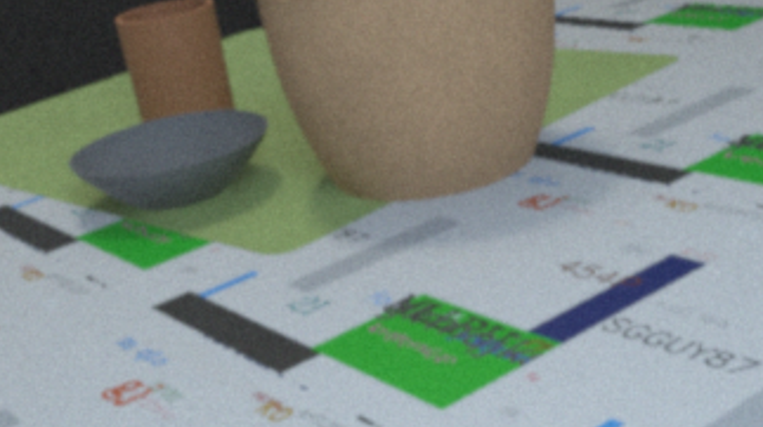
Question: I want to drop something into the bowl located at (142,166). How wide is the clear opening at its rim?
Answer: around 11.9cm

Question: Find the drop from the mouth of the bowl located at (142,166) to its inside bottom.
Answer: around 3.1cm

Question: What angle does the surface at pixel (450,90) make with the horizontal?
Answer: around 81°

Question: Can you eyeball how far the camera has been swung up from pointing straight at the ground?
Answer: around 70°

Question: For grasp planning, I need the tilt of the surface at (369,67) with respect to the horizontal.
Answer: around 85°

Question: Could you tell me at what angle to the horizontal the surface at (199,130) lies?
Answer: around 49°

